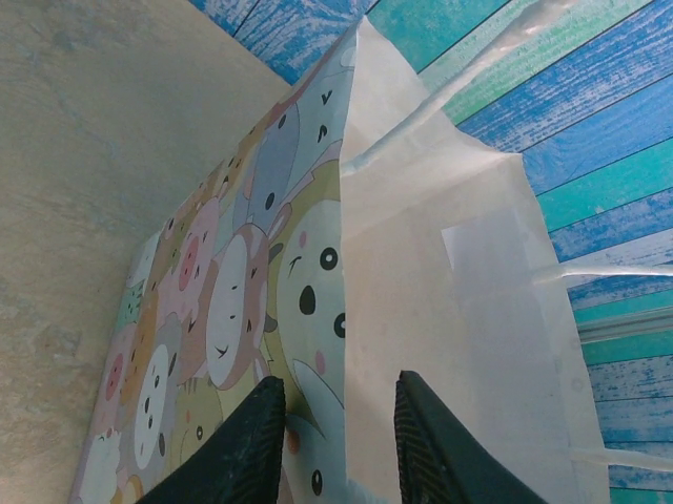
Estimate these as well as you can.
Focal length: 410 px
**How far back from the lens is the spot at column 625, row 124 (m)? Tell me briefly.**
The spot at column 625, row 124 lies at roughly 0.515 meters from the camera.

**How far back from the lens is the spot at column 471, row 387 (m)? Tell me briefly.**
The spot at column 471, row 387 lies at roughly 0.199 meters from the camera.

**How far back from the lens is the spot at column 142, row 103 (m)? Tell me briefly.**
The spot at column 142, row 103 lies at roughly 0.373 meters from the camera.

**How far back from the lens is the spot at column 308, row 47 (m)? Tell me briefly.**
The spot at column 308, row 47 lies at roughly 0.494 meters from the camera.

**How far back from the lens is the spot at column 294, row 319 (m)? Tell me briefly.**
The spot at column 294, row 319 lies at roughly 0.104 meters from the camera.

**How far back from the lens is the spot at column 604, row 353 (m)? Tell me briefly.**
The spot at column 604, row 353 lies at roughly 0.902 meters from the camera.

